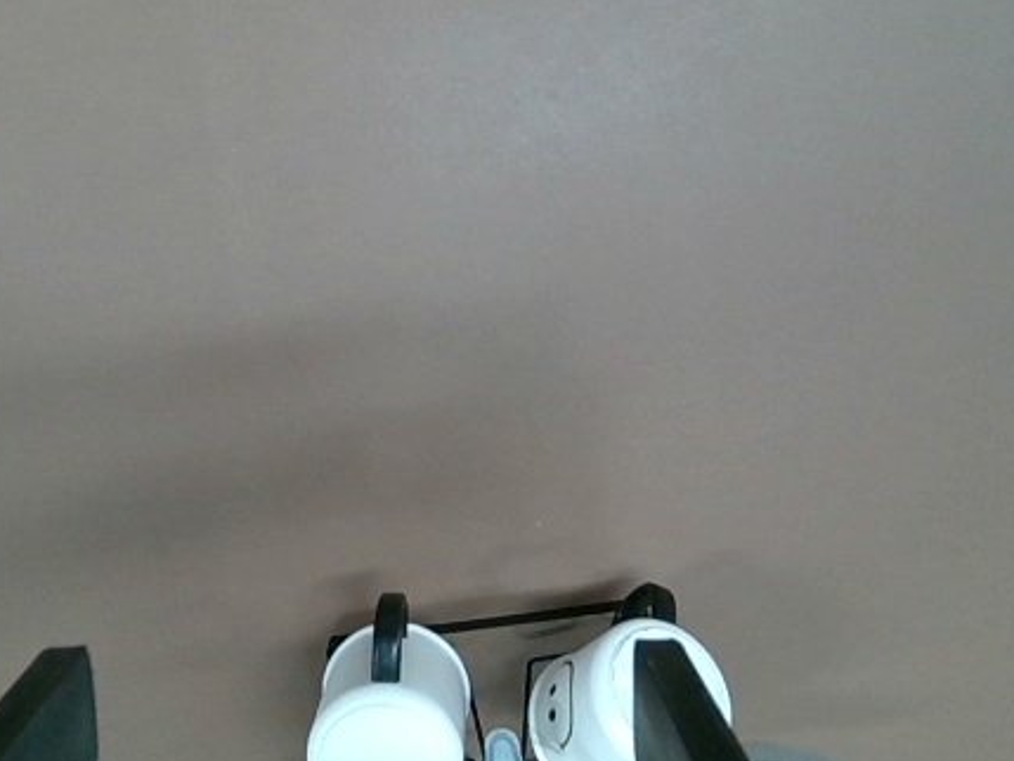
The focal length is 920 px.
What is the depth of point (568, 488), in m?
0.628
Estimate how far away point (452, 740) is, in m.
0.512
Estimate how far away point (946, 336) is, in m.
0.605
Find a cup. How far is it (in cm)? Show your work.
Location: (386, 733)
Endpoints: (320, 708), (464, 722)
Span in pixels = √((464 - 320)² + (722 - 708)²) = 145 px
True span ≈ 8.3 cm
Distance from the camera = focal length · true span / span in pixels = 920 · 8.3 / 145 = 52.7 cm
